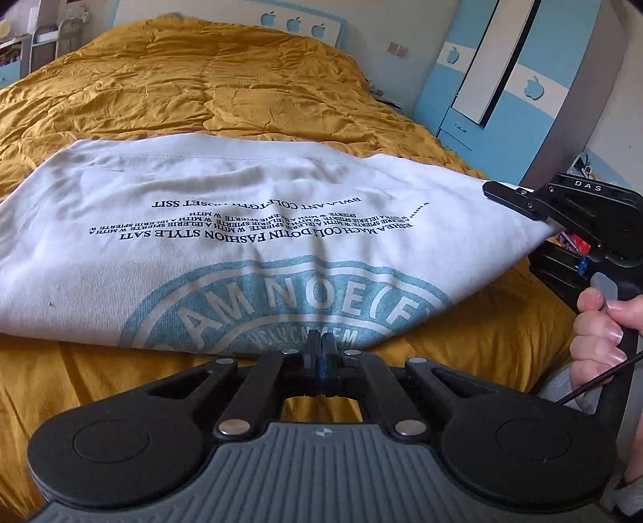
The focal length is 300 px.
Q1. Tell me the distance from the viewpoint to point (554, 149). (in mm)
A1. 1241 millimeters.

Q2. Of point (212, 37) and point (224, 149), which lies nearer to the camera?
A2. Point (224, 149).

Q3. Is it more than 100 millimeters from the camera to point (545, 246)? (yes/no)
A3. Yes.

